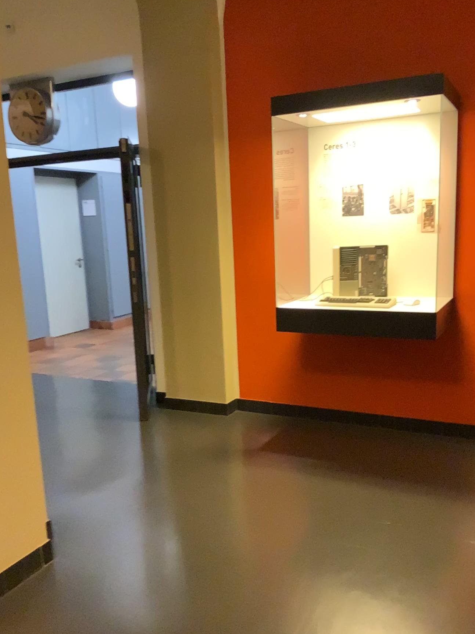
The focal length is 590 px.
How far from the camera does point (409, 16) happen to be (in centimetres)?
346

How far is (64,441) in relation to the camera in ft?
12.8

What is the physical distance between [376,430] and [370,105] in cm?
201

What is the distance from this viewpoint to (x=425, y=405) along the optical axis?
3.80m

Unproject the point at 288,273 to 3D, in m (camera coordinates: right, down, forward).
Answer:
(0.35, -0.31, 4.13)

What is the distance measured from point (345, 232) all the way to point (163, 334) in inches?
63.1

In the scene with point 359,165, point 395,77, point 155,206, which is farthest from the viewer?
point 155,206

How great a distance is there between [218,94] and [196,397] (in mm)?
2169

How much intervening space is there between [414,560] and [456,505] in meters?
0.55

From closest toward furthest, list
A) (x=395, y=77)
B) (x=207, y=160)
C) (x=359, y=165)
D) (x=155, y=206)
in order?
1. (x=395, y=77)
2. (x=359, y=165)
3. (x=207, y=160)
4. (x=155, y=206)

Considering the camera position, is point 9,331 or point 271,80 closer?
point 9,331

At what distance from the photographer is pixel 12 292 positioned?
90.6 inches

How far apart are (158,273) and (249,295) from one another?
72 cm

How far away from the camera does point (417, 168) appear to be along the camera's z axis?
11.6 feet

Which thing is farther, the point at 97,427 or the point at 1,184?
the point at 97,427

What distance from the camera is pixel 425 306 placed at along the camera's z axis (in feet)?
10.6

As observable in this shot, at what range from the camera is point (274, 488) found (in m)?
3.10

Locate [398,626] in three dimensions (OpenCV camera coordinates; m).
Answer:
(0.55, 1.07, 2.01)

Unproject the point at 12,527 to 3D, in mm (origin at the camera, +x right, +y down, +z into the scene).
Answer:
(-900, 839, 2342)

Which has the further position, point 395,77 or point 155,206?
point 155,206

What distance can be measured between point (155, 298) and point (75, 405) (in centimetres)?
109

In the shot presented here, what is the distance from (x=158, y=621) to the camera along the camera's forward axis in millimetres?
2100

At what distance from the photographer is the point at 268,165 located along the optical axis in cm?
401
